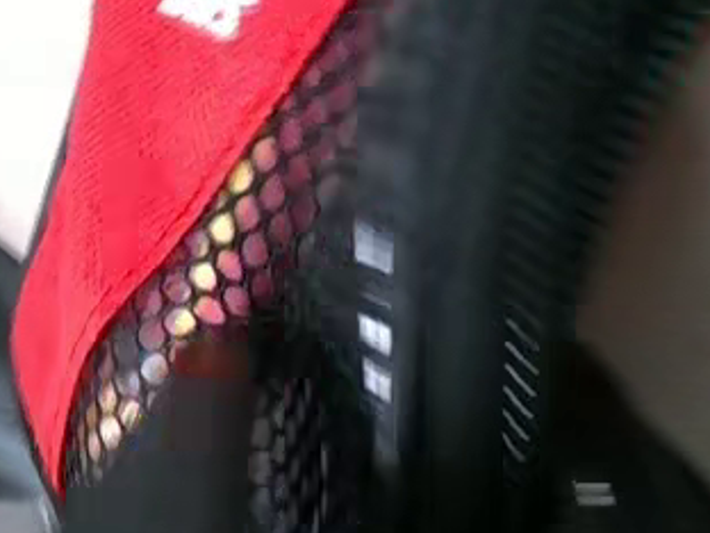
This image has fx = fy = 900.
How far into the scene is point x=392, y=263, counting from the camera? I need it in millimetres. Number only.
78
distance from camera to point x=205, y=340? I need it in millimetres. Number only.
91
How far is point x=258, y=219 from me, looking through this camera? I need it in millimetres. Number only.
94
